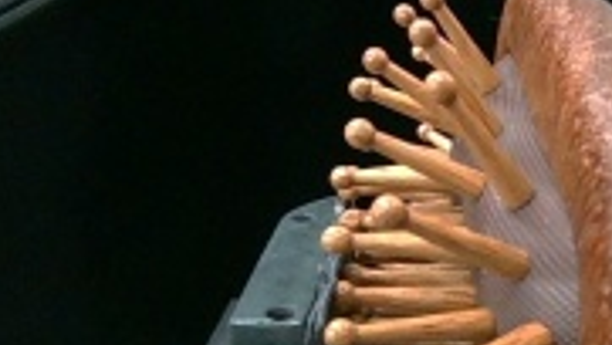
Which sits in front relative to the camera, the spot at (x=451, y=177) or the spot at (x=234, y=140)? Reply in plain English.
The closer one is the spot at (x=451, y=177).

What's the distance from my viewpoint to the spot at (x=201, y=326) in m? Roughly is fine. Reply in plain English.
Estimated at 1.3 meters.

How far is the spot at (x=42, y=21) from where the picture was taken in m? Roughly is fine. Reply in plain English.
Looks like 1.2 meters.

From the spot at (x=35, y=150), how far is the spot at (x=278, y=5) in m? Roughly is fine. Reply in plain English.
They're about 0.5 meters apart.

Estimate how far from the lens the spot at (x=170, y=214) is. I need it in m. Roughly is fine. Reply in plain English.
Roughly 1.3 meters from the viewpoint.

